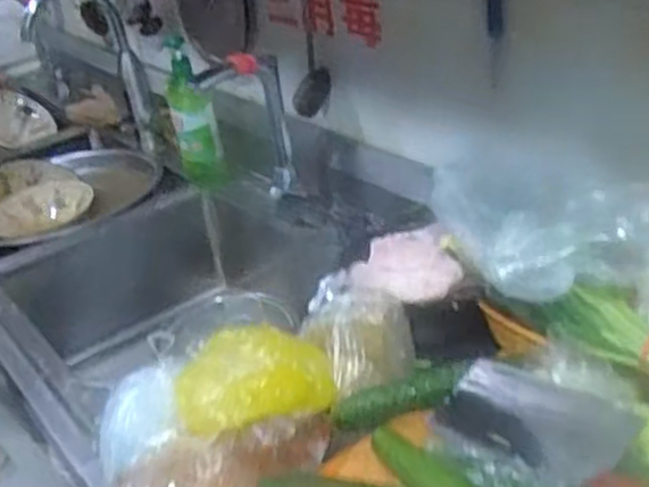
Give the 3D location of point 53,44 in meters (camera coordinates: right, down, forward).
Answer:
(-0.782, -0.574, 2.408)

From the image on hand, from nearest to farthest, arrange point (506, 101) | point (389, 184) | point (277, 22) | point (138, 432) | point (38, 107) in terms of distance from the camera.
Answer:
point (138, 432), point (506, 101), point (389, 184), point (277, 22), point (38, 107)

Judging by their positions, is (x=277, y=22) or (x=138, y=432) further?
(x=277, y=22)

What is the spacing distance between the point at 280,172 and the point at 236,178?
274 millimetres

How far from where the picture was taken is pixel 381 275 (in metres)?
1.032

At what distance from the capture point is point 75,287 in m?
1.592

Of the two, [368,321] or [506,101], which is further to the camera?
[506,101]

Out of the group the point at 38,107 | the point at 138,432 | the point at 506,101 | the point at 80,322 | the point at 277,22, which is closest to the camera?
the point at 138,432

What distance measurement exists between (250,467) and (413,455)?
0.157 m

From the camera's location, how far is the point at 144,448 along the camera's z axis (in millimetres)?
876

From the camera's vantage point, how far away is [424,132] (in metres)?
1.163

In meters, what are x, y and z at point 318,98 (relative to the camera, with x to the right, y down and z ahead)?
(-0.009, -0.240, 1.368)

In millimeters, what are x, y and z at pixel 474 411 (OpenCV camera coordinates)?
(157, 176, 861)

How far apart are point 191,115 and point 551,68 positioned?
2.673 feet

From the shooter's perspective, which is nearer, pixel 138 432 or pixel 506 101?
pixel 138 432

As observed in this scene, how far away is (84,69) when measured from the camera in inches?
91.41

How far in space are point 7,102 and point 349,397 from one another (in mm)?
1767

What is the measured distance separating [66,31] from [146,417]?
178.5 cm

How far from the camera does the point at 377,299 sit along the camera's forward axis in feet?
3.050

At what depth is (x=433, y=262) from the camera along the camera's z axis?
3.280ft

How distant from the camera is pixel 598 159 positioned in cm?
91.3

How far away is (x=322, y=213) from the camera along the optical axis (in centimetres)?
139.9

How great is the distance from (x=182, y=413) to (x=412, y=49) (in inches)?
22.55
